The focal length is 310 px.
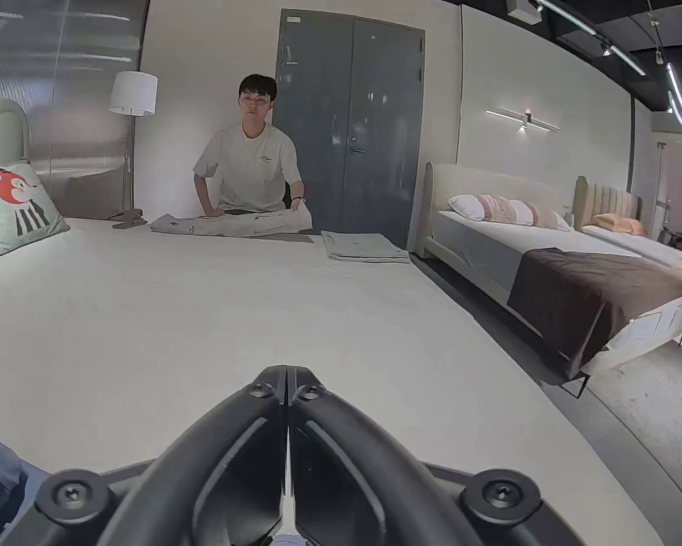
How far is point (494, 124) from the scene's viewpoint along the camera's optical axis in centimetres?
279.4

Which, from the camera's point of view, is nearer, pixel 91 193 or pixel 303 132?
pixel 91 193

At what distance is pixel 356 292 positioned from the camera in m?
0.80

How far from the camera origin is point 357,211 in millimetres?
2917

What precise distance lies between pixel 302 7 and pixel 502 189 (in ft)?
8.71

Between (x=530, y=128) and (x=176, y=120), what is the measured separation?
3767 millimetres

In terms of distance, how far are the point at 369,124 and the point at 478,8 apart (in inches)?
78.93

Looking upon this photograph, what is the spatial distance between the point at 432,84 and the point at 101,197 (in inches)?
126.43

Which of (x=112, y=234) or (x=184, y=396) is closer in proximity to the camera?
(x=184, y=396)

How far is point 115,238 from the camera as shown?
36.92 inches

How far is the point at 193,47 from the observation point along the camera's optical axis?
2065 mm

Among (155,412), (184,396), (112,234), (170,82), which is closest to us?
(155,412)

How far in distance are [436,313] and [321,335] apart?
310 mm

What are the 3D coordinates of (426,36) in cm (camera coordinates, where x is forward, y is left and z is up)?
(240.1, -95.4, 230.1)

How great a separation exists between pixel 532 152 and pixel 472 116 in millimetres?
935

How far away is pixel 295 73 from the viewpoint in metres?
2.35

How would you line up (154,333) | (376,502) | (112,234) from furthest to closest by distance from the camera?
(112,234), (154,333), (376,502)

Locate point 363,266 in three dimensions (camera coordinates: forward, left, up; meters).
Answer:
(1.000, -0.072, 0.019)

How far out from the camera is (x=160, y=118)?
221.9 centimetres

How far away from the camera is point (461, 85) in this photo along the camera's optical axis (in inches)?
103.35

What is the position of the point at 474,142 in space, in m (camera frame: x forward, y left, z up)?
(2.830, -1.426, 1.289)

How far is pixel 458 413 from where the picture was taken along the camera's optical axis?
42.1cm

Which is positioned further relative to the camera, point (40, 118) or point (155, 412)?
point (40, 118)
